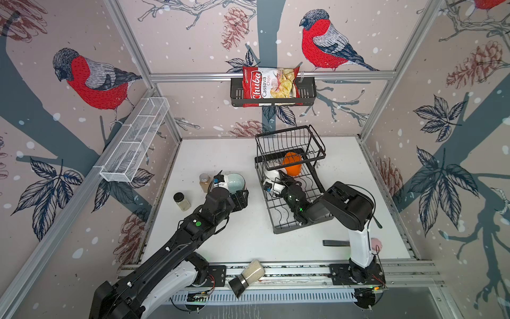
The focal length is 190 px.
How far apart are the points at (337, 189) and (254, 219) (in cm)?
44.8
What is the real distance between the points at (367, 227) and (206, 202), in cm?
48.2
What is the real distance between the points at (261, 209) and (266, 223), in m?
0.069
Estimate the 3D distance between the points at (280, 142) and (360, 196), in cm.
43.7
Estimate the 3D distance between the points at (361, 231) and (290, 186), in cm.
29.8
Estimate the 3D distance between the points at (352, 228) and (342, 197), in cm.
10.0
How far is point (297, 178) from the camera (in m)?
1.018
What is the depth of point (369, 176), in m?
1.060
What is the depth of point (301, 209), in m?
0.787
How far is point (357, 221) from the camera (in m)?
0.517
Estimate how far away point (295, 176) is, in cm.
101.8
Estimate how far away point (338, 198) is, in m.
0.606
